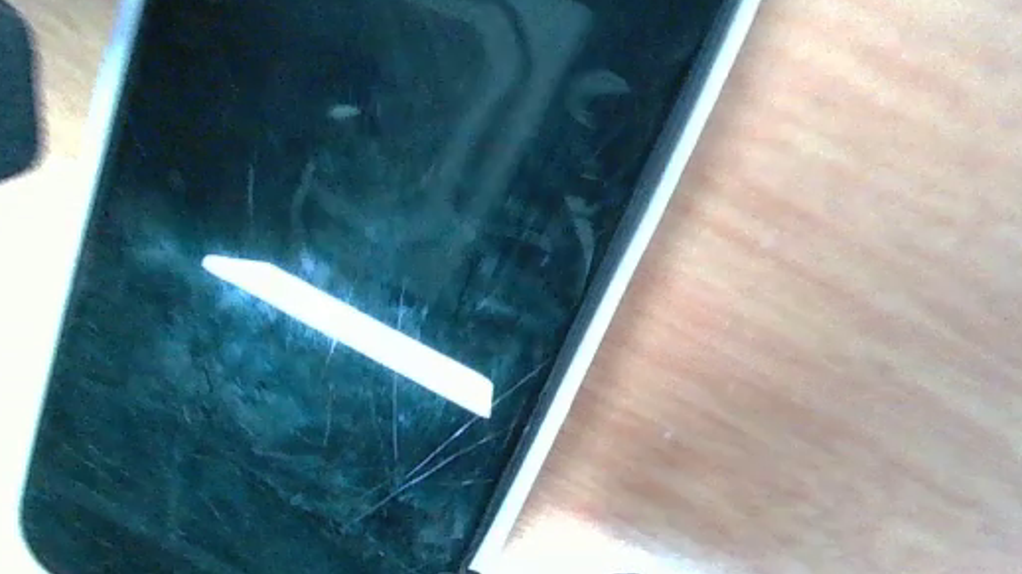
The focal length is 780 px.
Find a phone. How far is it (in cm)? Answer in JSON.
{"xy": [405, 103], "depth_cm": 10.4}
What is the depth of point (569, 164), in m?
0.10
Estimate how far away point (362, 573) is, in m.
0.12
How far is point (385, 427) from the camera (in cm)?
11.5
